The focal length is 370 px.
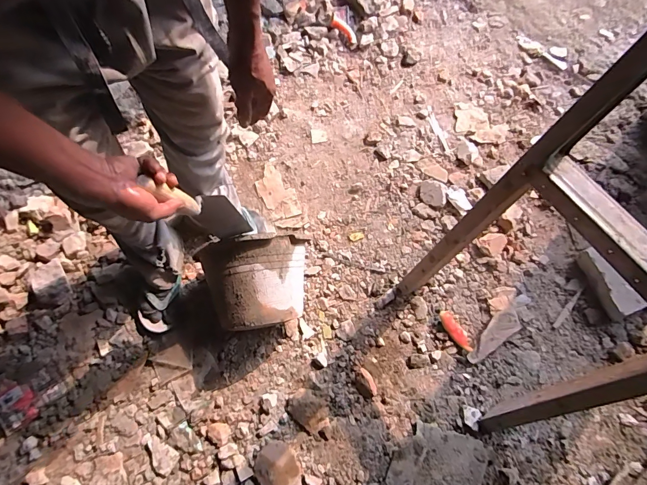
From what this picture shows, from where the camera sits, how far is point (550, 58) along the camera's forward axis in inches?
49.64

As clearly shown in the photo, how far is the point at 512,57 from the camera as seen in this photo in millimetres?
1275

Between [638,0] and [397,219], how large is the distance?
1256 mm

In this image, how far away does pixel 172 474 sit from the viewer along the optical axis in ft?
2.704

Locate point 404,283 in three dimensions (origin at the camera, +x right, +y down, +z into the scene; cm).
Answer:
(21.4, 10.8, 97.6)

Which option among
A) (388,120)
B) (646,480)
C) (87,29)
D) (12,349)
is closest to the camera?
(87,29)

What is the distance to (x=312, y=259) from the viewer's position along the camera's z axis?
1038mm

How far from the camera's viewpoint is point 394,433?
842 millimetres

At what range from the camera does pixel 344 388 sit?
0.891 m

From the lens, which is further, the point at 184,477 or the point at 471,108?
the point at 471,108

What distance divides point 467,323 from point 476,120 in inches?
26.09

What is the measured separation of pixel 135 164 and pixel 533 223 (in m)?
1.035

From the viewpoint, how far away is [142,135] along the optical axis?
1106 mm

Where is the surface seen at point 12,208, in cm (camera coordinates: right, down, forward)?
(-87.8, -9.5, 104.2)

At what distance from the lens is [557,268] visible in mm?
1015

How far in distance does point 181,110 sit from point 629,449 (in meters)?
1.185

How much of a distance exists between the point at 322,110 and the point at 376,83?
21.2 cm

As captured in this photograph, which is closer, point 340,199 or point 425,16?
point 340,199

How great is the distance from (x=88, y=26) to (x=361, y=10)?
1072 mm

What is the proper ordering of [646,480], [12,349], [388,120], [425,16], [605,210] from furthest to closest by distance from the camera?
[425,16]
[388,120]
[12,349]
[646,480]
[605,210]

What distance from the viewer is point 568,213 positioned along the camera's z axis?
59.1cm

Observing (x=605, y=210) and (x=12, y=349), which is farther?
(x=12, y=349)

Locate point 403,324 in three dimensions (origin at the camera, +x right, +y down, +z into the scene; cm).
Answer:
(21.0, 21.5, 96.4)
